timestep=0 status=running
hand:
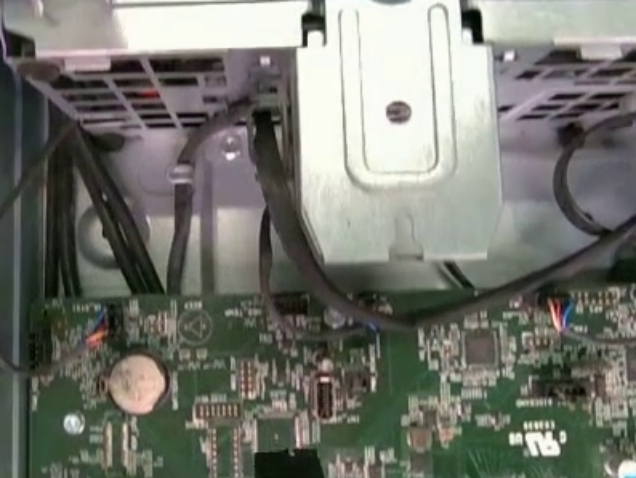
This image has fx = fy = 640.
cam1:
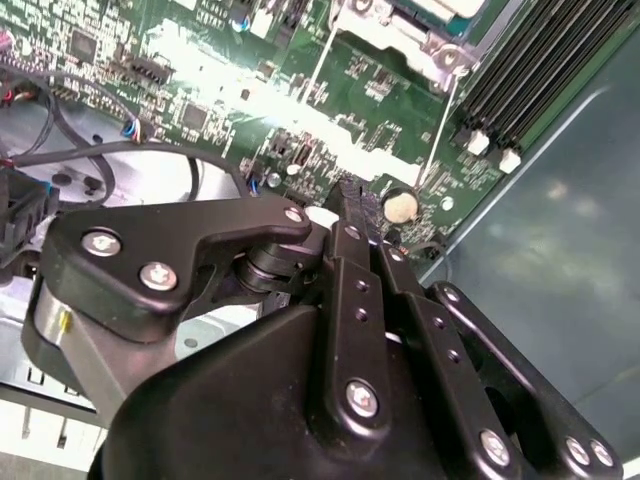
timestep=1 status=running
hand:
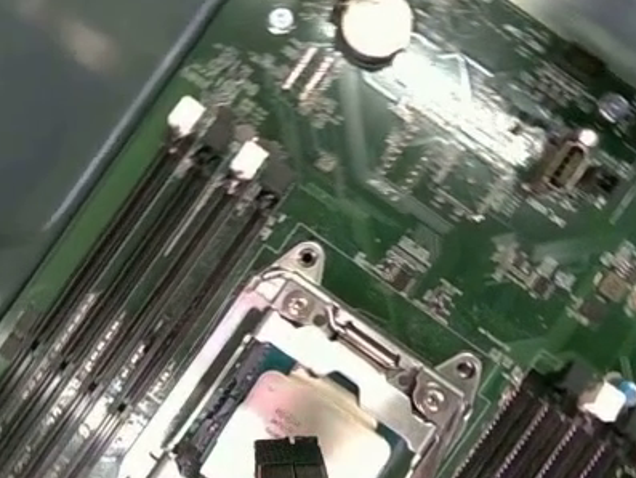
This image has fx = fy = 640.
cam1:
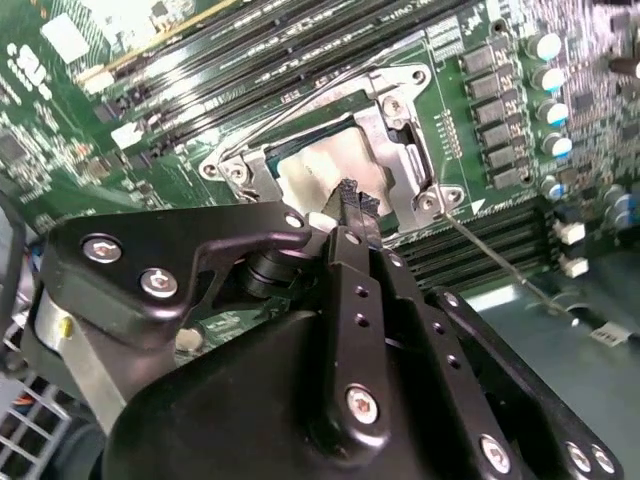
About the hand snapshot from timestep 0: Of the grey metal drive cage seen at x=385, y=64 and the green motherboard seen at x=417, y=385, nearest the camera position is the grey metal drive cage.
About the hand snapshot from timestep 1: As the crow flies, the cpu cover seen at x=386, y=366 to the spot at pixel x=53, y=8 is 129 mm.
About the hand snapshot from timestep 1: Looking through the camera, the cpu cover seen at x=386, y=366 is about 185 mm away.
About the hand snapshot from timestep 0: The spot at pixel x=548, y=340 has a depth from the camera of 239 mm.
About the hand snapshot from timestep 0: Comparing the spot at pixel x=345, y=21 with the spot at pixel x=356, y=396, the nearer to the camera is the spot at pixel x=345, y=21.
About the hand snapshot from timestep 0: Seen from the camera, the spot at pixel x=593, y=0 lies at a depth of 163 mm.
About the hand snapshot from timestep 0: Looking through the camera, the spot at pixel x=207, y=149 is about 244 mm away.
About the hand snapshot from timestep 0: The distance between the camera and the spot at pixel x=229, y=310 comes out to 230 mm.
